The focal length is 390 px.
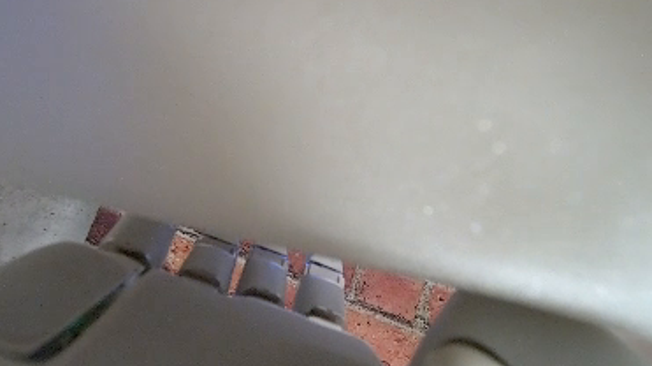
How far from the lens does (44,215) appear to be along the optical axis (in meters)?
0.594

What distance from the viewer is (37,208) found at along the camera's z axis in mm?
576

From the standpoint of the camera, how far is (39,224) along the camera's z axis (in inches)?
23.19

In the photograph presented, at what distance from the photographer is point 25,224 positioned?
563 mm

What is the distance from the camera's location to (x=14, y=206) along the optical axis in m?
0.538
